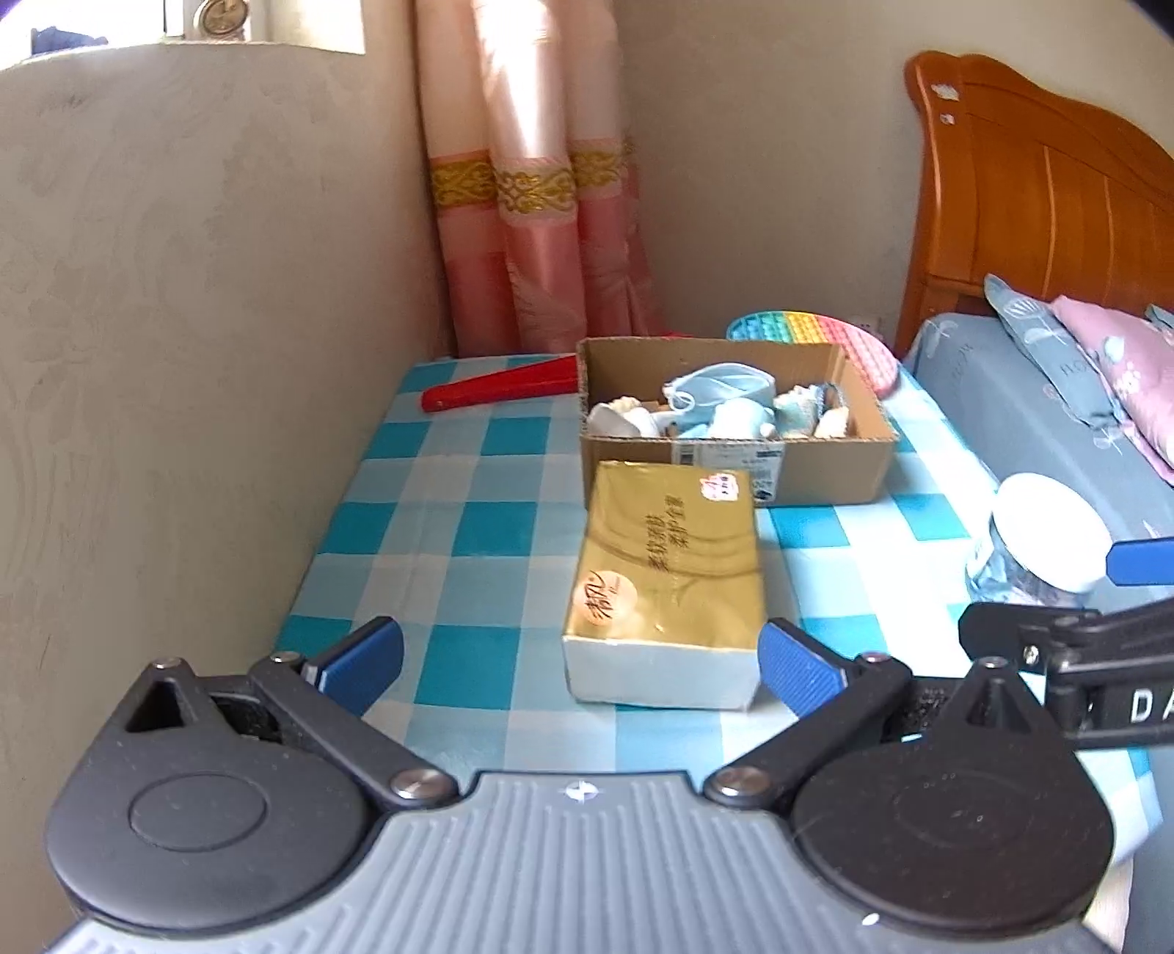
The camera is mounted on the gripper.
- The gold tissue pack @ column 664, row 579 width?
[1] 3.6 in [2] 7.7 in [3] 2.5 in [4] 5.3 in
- 1
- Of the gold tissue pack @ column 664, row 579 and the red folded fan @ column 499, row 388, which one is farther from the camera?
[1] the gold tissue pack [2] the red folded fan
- 2
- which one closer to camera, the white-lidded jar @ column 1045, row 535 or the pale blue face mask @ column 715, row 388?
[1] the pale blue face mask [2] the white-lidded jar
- 2
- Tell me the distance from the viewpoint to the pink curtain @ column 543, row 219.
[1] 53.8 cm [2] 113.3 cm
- 1
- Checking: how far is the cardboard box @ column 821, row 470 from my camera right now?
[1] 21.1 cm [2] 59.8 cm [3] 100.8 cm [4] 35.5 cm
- 4
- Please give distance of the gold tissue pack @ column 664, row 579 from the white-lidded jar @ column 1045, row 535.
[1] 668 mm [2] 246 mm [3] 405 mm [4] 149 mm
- 2
